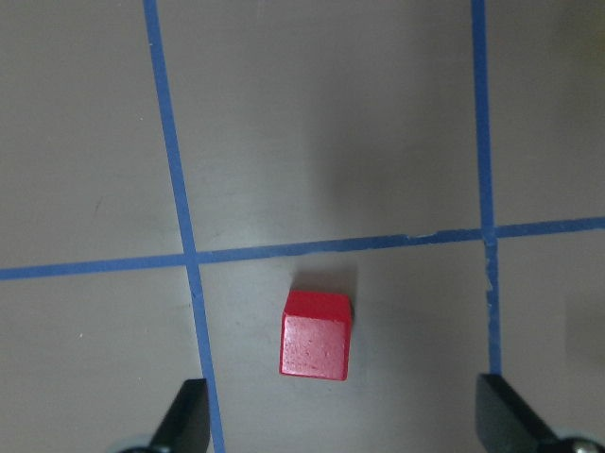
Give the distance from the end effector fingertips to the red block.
~145 mm.
